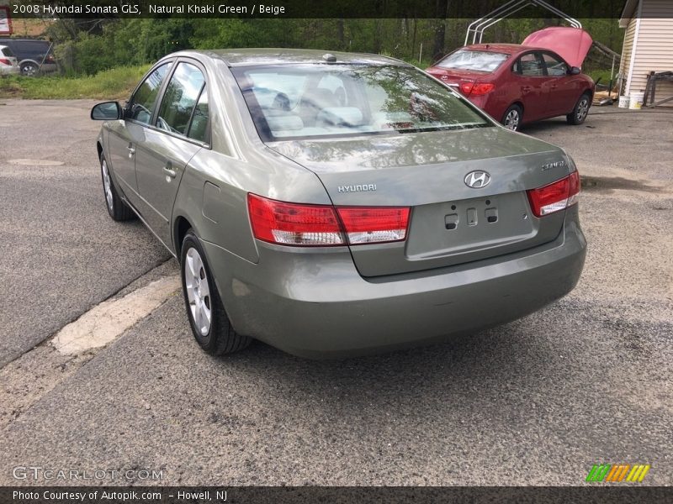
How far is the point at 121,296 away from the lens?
165 inches

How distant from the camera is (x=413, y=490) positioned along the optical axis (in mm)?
2379

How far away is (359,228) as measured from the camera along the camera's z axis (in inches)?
98.7

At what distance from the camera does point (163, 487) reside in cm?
240

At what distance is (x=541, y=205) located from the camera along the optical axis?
2914 mm

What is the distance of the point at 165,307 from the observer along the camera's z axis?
401cm

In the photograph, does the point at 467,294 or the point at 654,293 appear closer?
the point at 467,294

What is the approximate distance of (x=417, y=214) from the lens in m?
2.57

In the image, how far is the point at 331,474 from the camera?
2.47 meters

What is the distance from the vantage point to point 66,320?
382 centimetres

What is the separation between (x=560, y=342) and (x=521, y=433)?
0.99 metres

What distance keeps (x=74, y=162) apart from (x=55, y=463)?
7.19m

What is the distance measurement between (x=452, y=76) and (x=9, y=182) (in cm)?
665

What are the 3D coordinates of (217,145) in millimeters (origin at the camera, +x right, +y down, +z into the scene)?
(-592, -529, 3086)

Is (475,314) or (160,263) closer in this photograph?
(475,314)

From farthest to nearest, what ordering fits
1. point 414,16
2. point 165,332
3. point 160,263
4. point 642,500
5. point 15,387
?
point 414,16
point 160,263
point 165,332
point 15,387
point 642,500

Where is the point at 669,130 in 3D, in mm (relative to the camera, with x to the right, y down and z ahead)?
(6450, -2356, 12031)

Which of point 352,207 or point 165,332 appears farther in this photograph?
point 165,332

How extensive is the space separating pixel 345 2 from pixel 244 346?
35.0m

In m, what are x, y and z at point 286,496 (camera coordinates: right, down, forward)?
(-0.19, 0.93, 2.36)

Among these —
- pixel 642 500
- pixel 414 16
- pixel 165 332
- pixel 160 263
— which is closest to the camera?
pixel 642 500

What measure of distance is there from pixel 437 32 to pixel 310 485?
32460 mm

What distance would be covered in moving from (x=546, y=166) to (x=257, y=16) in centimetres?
3009
